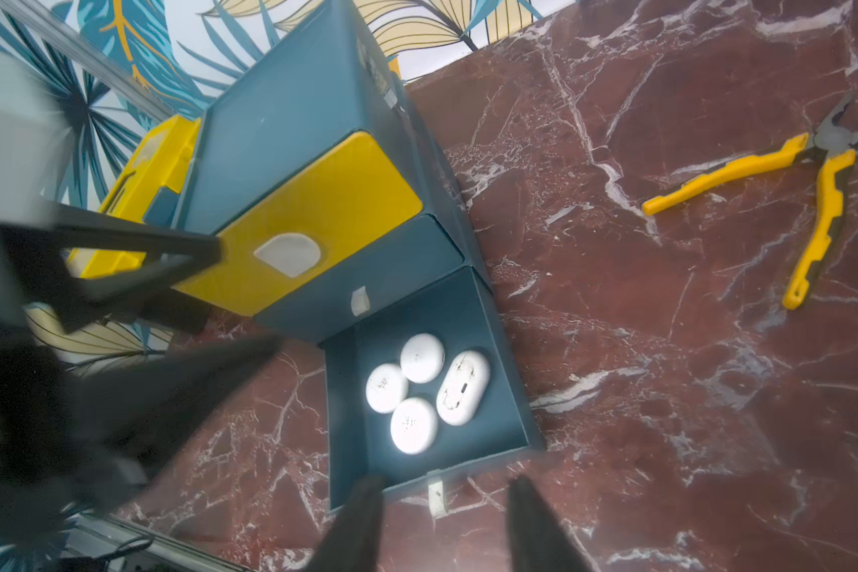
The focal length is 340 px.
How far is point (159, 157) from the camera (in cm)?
57.2
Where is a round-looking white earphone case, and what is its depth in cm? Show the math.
Location: (415, 414)
Endpoints: (390, 425), (437, 425)
Span in the image = 437 - 390 = 47 px
True span ≈ 4.9 cm
Depth = focal length × true span / span in the image = 340 × 4.9 / 47 = 35.4 cm
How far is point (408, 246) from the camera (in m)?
0.27
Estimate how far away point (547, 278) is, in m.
0.35
